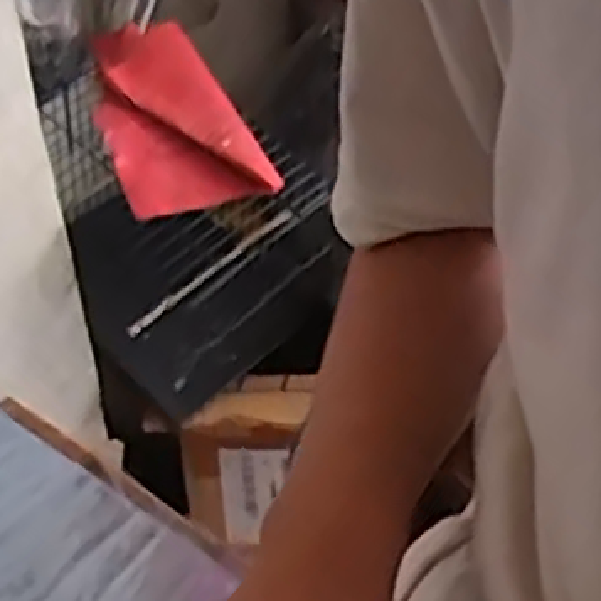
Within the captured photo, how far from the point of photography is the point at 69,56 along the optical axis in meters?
0.88

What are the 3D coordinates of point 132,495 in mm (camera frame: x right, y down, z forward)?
(-78, 91, 498)

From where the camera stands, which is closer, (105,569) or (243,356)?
(105,569)

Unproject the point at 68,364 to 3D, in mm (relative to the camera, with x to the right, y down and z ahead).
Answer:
(-192, 53, 880)

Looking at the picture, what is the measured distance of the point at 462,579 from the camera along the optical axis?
416 mm

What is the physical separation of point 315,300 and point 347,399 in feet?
1.84

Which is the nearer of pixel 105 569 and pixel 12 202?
pixel 105 569

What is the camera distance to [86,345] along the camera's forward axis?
88.3 centimetres

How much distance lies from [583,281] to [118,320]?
679mm

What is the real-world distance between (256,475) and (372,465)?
0.65m

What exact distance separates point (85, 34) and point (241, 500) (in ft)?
1.48

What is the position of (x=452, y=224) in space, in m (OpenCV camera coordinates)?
(0.060, -0.030, 0.428)

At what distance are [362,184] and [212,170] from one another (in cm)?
41.3

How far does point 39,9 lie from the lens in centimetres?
81.9

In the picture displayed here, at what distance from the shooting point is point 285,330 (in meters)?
0.95

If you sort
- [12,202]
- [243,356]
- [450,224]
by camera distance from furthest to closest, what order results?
[243,356] → [12,202] → [450,224]

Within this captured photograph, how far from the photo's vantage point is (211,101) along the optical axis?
85.2 centimetres

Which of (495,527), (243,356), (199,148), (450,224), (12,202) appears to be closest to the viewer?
(495,527)

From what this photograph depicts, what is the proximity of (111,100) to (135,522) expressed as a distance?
45.8 centimetres

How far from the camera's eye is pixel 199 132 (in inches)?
33.14

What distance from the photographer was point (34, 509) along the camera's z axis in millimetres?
488

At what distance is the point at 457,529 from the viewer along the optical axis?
16.96 inches

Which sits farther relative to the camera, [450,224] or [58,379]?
[58,379]
